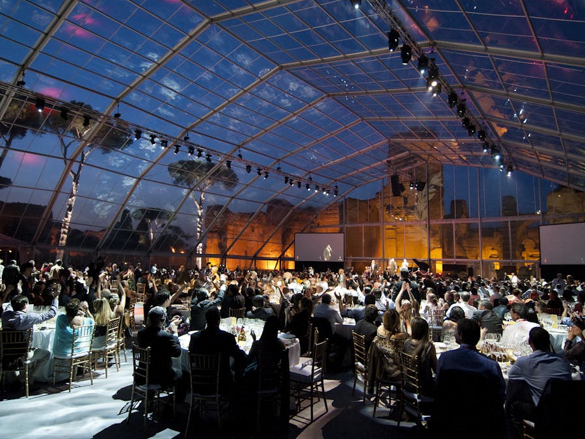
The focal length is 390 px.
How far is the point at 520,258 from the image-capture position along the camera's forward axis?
20.5 metres

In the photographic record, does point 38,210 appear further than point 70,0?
Yes

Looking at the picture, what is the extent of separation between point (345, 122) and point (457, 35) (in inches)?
355

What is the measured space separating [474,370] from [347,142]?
1796 centimetres

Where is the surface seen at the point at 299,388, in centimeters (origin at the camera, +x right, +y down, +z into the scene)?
(9, 226, 521)

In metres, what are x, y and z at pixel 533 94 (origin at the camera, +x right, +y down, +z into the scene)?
(6.47, -3.37, 10.67)

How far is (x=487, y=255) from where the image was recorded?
21.6m

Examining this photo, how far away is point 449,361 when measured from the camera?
3346mm

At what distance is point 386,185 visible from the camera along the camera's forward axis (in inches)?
1007

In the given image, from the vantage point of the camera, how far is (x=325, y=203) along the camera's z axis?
27860 millimetres

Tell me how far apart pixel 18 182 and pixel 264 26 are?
11336 mm

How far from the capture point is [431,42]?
10.1 meters

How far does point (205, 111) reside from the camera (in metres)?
15.4

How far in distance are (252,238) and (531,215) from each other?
52.3 ft

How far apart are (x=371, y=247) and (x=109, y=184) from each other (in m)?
16.3

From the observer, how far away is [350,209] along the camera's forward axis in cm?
2716

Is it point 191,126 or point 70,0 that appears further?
point 191,126

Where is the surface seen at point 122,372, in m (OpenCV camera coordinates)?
(-2.93, 2.63, 6.58)

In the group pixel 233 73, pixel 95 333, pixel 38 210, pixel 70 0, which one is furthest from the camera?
pixel 38 210

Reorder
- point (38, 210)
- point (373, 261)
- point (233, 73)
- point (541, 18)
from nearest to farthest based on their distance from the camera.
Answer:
point (541, 18) → point (233, 73) → point (38, 210) → point (373, 261)

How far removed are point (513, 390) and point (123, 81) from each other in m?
13.6

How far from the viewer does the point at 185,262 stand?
75.4 feet

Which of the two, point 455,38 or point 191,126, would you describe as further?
point 191,126
